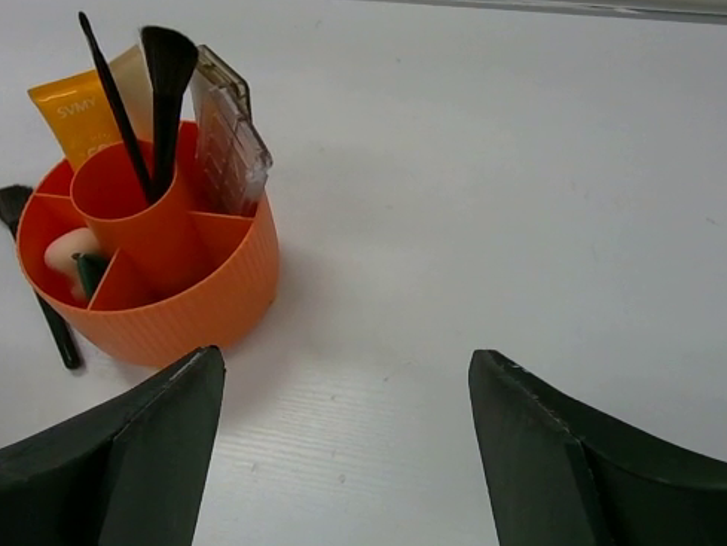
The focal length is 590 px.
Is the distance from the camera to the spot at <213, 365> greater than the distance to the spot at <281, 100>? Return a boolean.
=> false
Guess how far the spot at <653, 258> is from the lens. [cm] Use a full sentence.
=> The spot at <653, 258> has a depth from the camera of 41.6 cm.
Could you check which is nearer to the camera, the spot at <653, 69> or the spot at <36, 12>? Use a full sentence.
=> Weighing the spot at <653, 69> against the spot at <36, 12> for camera distance, the nearer is the spot at <653, 69>.
